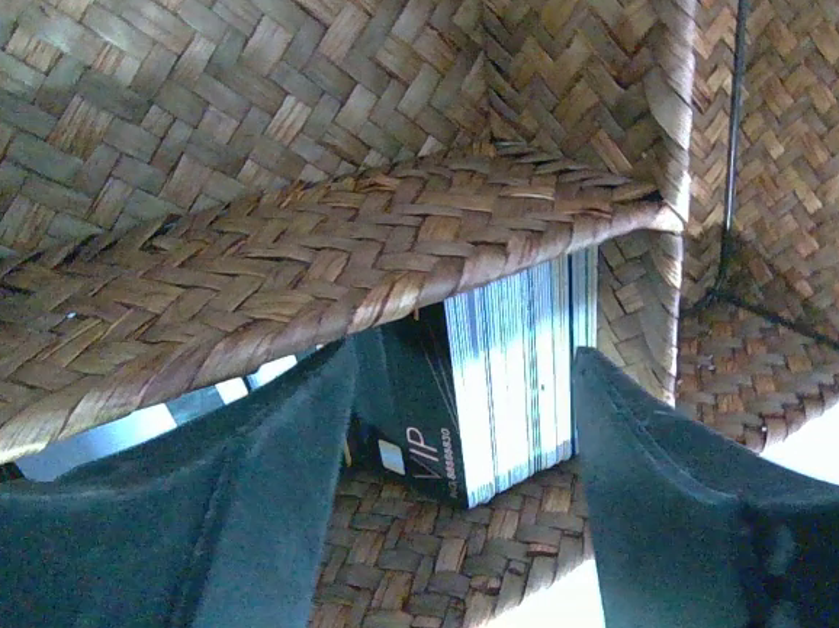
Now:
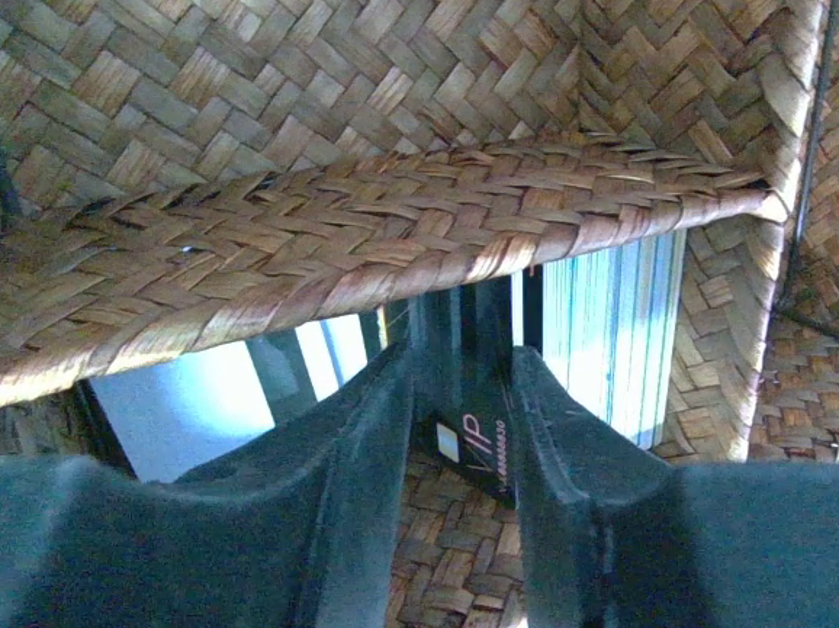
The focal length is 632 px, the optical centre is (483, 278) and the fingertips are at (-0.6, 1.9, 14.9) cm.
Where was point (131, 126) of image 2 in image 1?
[12, 183]
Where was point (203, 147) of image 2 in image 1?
[95, 196]
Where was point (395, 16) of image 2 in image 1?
[284, 44]
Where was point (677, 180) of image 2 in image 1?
[577, 195]
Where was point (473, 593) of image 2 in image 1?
[412, 615]
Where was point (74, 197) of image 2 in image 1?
out of view
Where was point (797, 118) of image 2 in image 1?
[682, 131]
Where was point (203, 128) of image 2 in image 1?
[92, 177]
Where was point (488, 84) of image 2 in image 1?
[391, 103]
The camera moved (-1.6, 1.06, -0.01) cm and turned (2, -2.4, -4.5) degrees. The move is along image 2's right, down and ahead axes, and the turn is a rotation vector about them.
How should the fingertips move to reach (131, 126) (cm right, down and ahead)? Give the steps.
Same point in image 1: (12, 183)
Lens distortion: small
Corrected for the turn = (12, 183) rotated by (-2, 2.4, 4.5) degrees = (62, 174)
Shift in x = 62 − 131 = -69 px
Pixels from centre = 62 − 483 = -421 px
Depth = (focal length × move right − pixels from centre × move ahead) ÷ shift = (632 × (-1.6) − (-421) × (-0.01)) ÷ (-69) = (-1011.2 − 4.21) ÷ (-69) = -1015.41 ÷ (-69) = 14.7 cm
Right of the camera = (x − centre x) × depth ÷ focal length = (131 − 483) × 14.7 ÷ 632 = -8.2 cm
Down from the camera = (y − centre y) × depth ÷ focal length = (126 − 278) × 14.7 ÷ 632 = -3.5 cm
From the fingertips = (right, down, depth) − fingertips = (-8.2, -3.5, 14.7) − (-0.6, 1.9, 14.9) = (-7.6, -5.4, -0.2) cm
Between the fingers? no
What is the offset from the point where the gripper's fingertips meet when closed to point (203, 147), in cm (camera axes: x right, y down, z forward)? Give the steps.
Same point in image 1: (95, 196)
Lens distortion: small
Corrected for the turn = (95, 196) rotated by (-2, 2.4, 4.5) degrees = (139, 192)
Shift in x = 139 − 203 = -64 px
Pixels from centre = 139 − 483 = -344 px
Depth = (focal length × move right − pixels from centre × move ahead) ÷ shift = (632 × (-1.6) − (-344) × (-0.01)) ÷ (-64) = (-1011.2 − 3.44) ÷ (-64) = -1014.64 ÷ (-64) = 15.9 cm
Right of the camera = (x − centre x) × depth ÷ focal length = (203 − 483) × 15.9 ÷ 632 = -7.0 cm
Down from the camera = (y − centre y) × depth ÷ focal length = (147 − 278) × 15.9 ÷ 632 = -3.3 cm
From the fingertips = (right, down, depth) − fingertips = (-7.0, -3.3, 15.9) − (-0.6, 1.9, 14.9) = (-6.4, -5.2, 1.0) cm
Between the fingers? no
